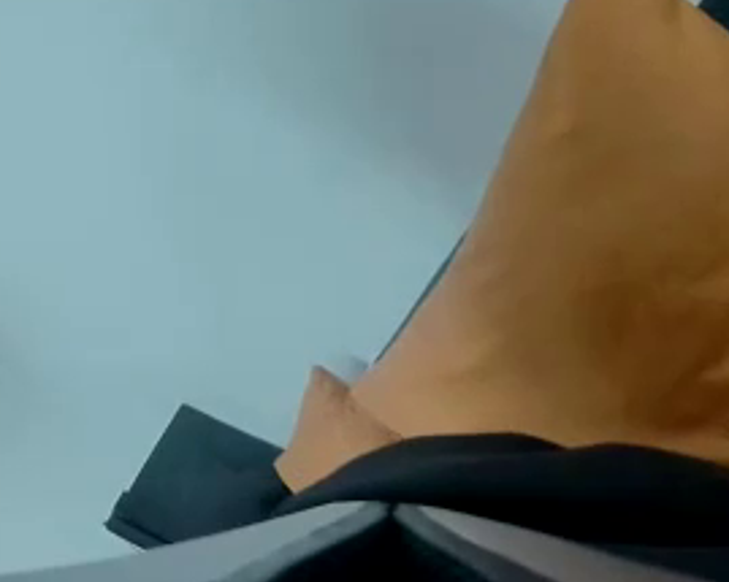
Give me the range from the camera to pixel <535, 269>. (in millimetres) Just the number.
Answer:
264
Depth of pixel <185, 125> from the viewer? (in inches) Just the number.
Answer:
19.8
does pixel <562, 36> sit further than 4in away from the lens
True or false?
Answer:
true
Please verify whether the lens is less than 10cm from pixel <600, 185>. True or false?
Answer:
false
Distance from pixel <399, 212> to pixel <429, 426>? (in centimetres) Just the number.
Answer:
25.8
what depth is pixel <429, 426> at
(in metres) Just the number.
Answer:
0.424
